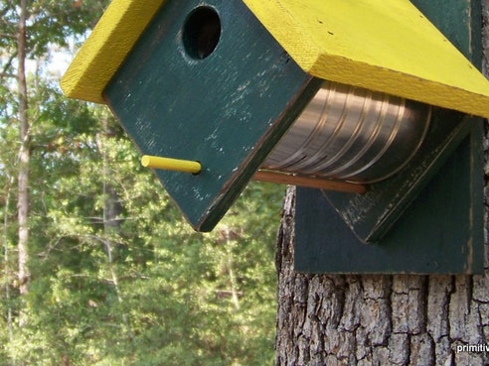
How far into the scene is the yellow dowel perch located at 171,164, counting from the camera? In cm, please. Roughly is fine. 85 cm
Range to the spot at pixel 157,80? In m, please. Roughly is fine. 0.94 m
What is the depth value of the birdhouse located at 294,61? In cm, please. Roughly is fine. 84 cm
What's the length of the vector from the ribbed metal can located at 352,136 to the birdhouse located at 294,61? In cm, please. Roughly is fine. 10 cm
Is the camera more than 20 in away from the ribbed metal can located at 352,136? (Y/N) Y
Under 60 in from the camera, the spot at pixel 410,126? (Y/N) Y
